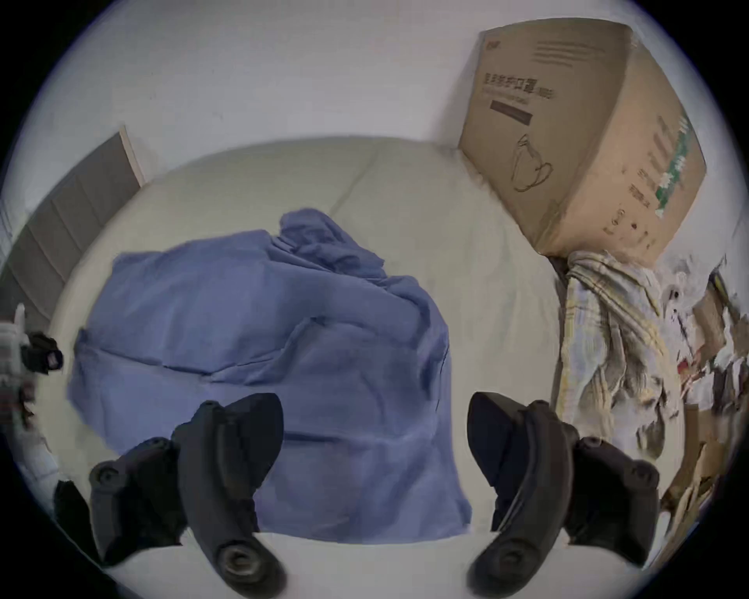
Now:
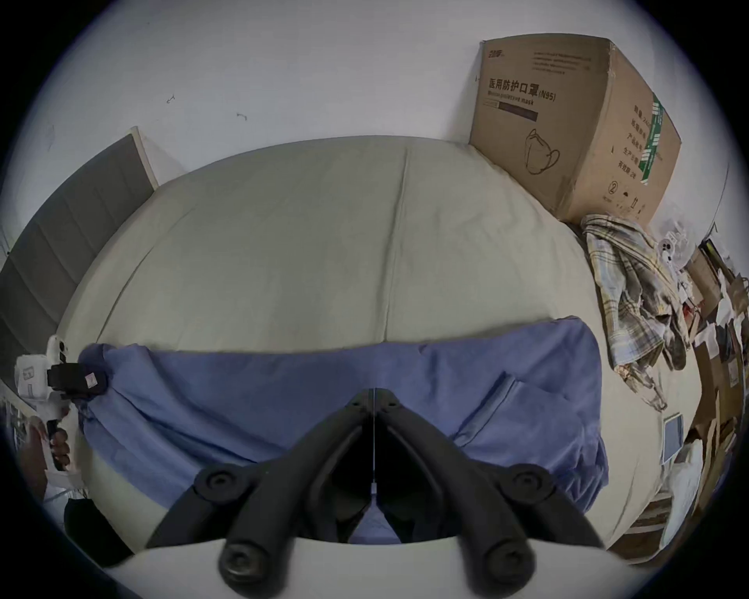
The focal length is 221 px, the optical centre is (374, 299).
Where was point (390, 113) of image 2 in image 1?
[370, 112]
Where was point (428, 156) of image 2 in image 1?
[396, 164]
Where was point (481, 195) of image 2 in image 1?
[439, 218]
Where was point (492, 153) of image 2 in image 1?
[479, 160]
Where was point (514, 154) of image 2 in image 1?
[501, 164]
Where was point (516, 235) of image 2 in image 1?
[463, 278]
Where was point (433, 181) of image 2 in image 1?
[383, 200]
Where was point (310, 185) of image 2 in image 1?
[250, 205]
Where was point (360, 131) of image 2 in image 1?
[338, 130]
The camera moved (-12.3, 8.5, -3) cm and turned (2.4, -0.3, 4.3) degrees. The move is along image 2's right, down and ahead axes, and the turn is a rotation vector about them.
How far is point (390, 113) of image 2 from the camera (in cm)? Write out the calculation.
Same point in image 1: (370, 112)
Lens distortion: too large to triangulate
Estimated depth ≈ 67.7 cm
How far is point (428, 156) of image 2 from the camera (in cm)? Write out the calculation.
Same point in image 1: (396, 164)
Lens distortion: too large to triangulate
Estimated depth ≈ 55.0 cm
